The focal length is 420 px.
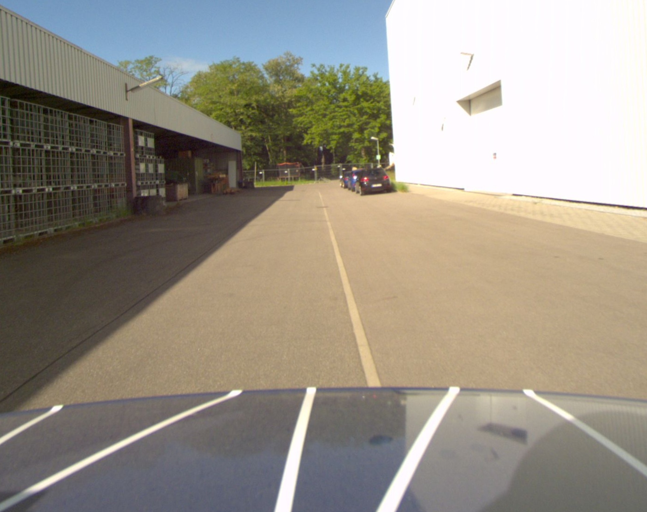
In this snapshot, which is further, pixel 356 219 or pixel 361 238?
pixel 356 219

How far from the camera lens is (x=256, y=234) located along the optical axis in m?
11.4

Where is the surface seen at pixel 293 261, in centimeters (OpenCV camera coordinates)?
(-59, 7, 800)

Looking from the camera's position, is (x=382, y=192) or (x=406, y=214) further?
(x=382, y=192)

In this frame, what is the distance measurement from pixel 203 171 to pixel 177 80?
24915 mm

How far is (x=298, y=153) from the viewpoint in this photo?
210 feet

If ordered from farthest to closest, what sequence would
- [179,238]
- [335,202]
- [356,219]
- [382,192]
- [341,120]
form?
[341,120] > [382,192] > [335,202] > [356,219] > [179,238]

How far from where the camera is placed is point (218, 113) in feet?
158

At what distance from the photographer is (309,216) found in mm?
15868

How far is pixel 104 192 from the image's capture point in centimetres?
1699

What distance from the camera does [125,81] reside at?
15.3m

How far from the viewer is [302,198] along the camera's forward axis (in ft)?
84.1

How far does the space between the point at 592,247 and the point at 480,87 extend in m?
11.8

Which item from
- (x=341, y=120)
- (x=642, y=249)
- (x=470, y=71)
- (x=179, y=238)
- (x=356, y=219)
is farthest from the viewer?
(x=341, y=120)

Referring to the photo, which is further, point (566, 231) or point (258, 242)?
point (258, 242)

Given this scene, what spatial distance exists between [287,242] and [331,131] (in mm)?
46582

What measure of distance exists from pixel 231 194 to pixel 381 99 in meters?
33.4

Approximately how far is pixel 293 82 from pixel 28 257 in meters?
54.3

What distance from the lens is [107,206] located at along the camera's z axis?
14207mm

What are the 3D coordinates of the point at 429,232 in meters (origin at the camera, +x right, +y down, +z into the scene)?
(2.46, -0.57, 10.04)

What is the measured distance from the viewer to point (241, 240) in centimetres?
1050

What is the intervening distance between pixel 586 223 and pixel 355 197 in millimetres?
14544

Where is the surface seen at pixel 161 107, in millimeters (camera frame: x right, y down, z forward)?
(-7786, -7027, 19085)
